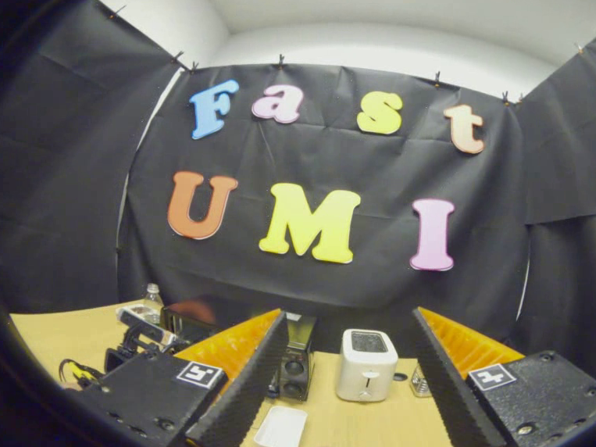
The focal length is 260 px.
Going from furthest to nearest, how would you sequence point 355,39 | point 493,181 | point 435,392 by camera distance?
point 355,39
point 493,181
point 435,392

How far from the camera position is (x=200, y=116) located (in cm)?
102.1

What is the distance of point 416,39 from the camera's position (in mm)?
1055

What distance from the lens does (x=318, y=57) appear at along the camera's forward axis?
108.7cm

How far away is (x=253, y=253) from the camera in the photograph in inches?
37.35

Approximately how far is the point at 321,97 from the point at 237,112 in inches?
15.69

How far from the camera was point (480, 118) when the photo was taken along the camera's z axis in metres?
0.858

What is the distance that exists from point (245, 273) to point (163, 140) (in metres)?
0.767

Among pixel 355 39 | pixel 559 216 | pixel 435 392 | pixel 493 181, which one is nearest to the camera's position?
pixel 435 392

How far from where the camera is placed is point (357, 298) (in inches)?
33.50

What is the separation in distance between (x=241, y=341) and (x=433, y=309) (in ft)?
2.981

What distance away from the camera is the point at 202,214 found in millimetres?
1004

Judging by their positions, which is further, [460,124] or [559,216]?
[460,124]

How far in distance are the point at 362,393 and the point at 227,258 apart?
0.721 m

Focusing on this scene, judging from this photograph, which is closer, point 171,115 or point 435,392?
point 435,392

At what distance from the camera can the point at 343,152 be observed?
96.6cm

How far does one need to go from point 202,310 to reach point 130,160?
800mm

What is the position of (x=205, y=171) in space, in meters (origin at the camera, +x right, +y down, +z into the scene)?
(-0.409, -0.246, 1.020)

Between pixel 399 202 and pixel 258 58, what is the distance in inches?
45.59

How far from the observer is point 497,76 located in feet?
2.929

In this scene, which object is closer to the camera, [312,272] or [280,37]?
[312,272]

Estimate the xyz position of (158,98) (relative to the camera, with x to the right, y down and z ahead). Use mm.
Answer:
(-704, -653, 933)

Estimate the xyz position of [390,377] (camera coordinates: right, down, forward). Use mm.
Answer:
(182, 385, 427)
